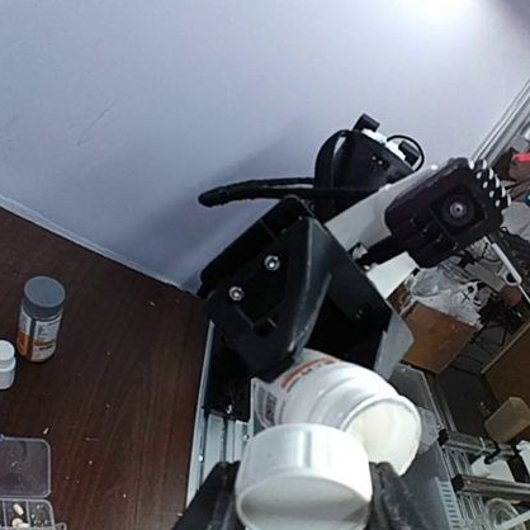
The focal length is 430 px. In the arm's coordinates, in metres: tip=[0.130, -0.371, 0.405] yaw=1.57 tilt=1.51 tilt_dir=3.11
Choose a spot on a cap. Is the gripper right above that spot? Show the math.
Cap: pixel (303, 473)
Going straight down, the gripper lands at: (303, 484)
Offset right in the image ≈ -0.011 m
Offset up in the image ≈ -0.012 m, ignoring height (the point only appears above the landing spot because of the viewpoint)
Image right, in the arm's axes = (cos(yaw), sin(yaw)) = (cos(1.57), sin(1.57)) = (0.001, 1.000)
Image up, in the arm's axes = (-sin(yaw), cos(yaw)) = (-1.000, 0.001)
Move = offset right × image right + offset up × image up = -0.011 × (0.001, 1.000) + (-0.012) × (-1.000, 0.001) = (0.012, -0.011) m
New position = tip + move = (0.130, -0.371) + (0.012, -0.011) = (0.142, -0.382) m
Length of the move = √(0.012² + (-0.011)²) = 0.016 m
Lined up (within 0.02 m)? 0.016 < 0.02, so yes
